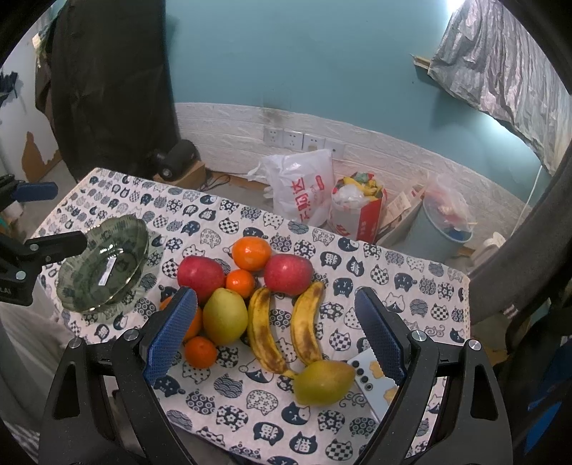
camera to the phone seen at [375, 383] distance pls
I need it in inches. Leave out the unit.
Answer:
9.7
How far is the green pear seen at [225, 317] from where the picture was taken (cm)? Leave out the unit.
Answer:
26.2
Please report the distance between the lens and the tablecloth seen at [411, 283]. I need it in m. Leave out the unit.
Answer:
0.347
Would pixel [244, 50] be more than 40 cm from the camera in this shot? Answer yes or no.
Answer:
yes
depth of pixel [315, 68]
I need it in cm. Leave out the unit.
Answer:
60.0
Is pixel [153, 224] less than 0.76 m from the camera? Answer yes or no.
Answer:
yes
